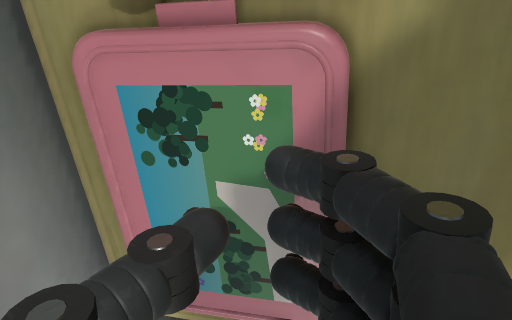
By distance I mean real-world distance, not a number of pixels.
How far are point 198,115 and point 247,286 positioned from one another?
0.12 meters

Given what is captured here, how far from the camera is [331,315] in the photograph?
4.61 inches

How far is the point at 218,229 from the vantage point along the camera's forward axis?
123 millimetres

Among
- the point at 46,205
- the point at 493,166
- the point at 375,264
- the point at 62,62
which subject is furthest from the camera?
the point at 46,205

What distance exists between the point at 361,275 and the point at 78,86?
0.17 meters

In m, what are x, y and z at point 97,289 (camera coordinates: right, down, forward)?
(-0.040, 0.033, 0.091)

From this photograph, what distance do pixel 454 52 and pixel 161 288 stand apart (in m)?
0.15

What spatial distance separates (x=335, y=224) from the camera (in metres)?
0.12

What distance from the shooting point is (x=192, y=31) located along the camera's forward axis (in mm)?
167

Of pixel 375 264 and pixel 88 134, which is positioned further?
pixel 88 134

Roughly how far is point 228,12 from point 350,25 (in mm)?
55

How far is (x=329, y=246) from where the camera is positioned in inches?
4.34

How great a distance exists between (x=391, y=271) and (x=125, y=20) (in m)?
0.17

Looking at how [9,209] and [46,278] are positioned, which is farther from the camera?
[46,278]

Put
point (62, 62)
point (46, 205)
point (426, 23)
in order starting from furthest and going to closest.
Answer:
1. point (46, 205)
2. point (62, 62)
3. point (426, 23)

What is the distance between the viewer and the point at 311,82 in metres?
0.16

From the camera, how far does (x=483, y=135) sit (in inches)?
6.65

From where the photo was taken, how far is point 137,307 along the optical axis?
0.09 m

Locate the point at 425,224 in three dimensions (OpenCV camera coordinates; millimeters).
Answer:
(33, 13, 71)

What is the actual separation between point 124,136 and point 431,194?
166mm

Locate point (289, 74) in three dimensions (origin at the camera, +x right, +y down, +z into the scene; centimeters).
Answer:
(1.5, -3.9, 16.5)

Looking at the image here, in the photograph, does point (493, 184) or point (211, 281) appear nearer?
point (493, 184)

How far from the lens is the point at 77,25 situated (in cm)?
18.9
